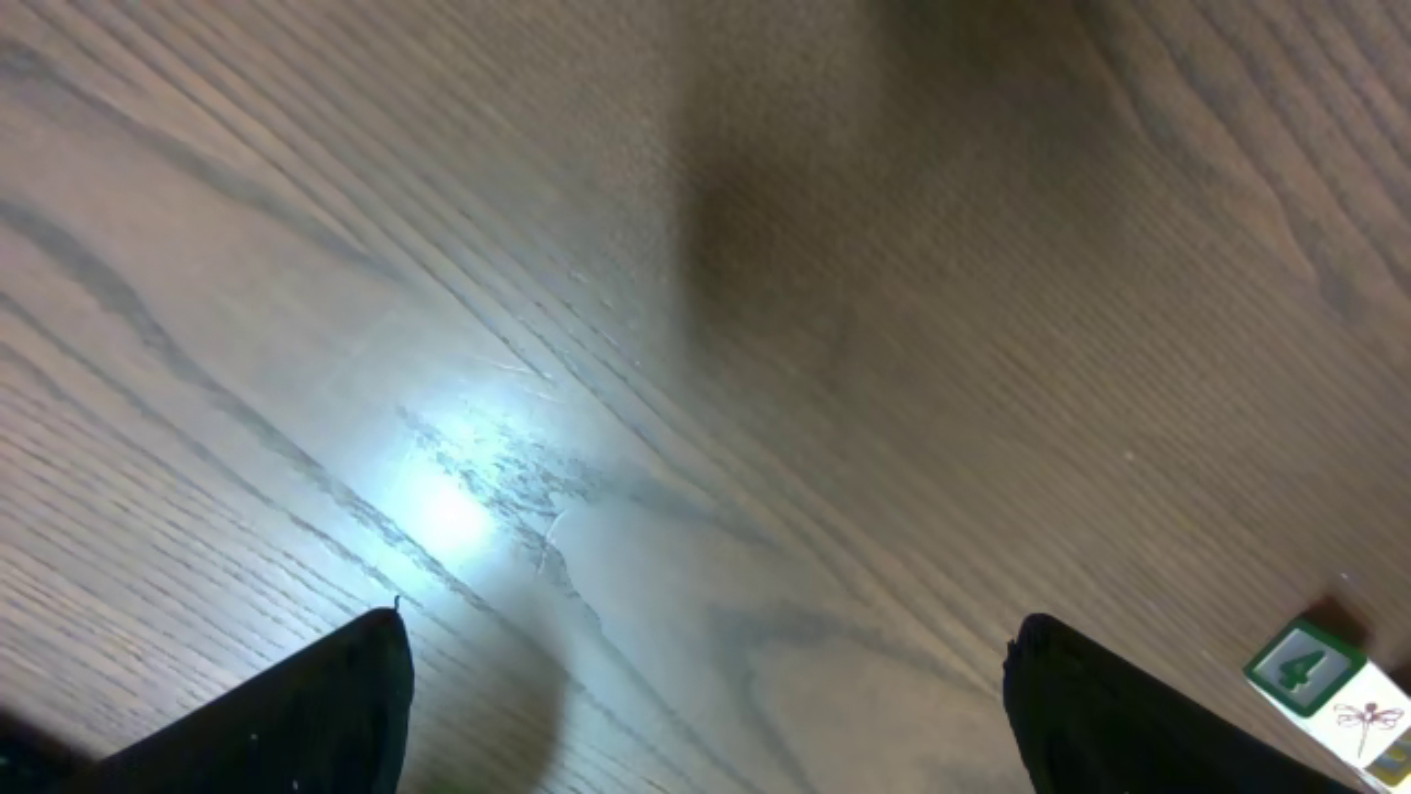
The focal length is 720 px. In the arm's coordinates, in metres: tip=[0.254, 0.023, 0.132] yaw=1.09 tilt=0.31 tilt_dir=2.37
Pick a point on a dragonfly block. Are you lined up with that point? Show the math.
Dragonfly block: at (1315, 676)
Going straight down, the gripper lands at: (668, 431)
Error right in the image ≈ 0.223 m
Error up in the image ≈ -0.084 m
Image right, in the arm's axes = (cos(yaw), sin(yaw)) = (cos(1.09), sin(1.09)) = (0.462, 0.887)
Image up, in the arm's axes = (-sin(yaw), cos(yaw)) = (-0.887, 0.462)
Move = error right × image right + error up × image up = 0.223 × (0.462, 0.887) + (-0.084) × (-0.887, 0.462) = (0.178, 0.159) m
Goal = tip + move = (0.254, 0.023) + (0.178, 0.159) = (0.432, 0.182) m
Distance to move = √(0.178² + 0.159²) = 0.239 m
Lined up (within 0.02 m)? 0.239 ≥ 0.02, so no
